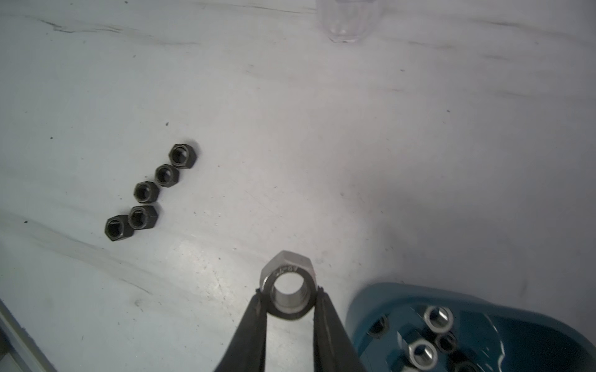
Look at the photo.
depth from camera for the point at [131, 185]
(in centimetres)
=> I'd estimate 23.3 cm.
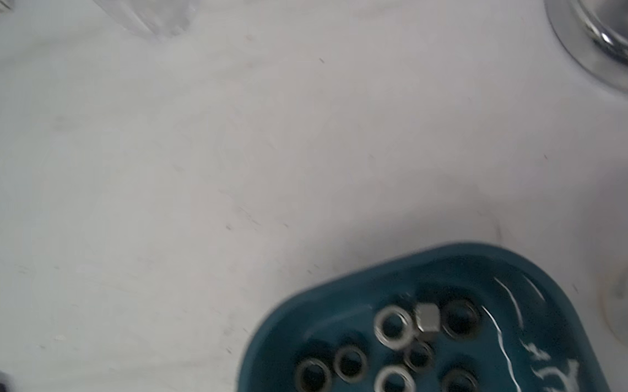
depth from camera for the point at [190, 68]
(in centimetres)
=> I'd estimate 29.2 cm.
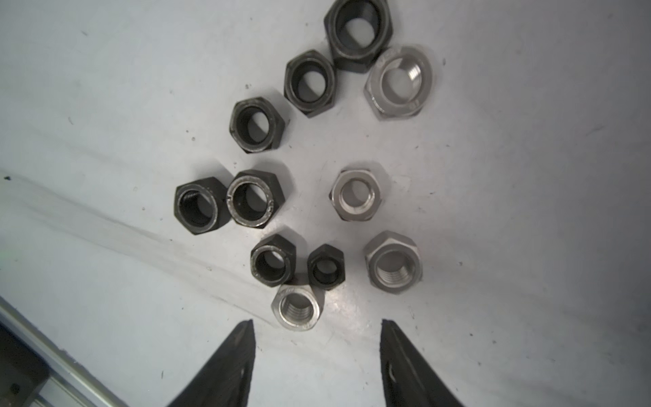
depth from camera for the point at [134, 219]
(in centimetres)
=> I'd estimate 12.4 cm.
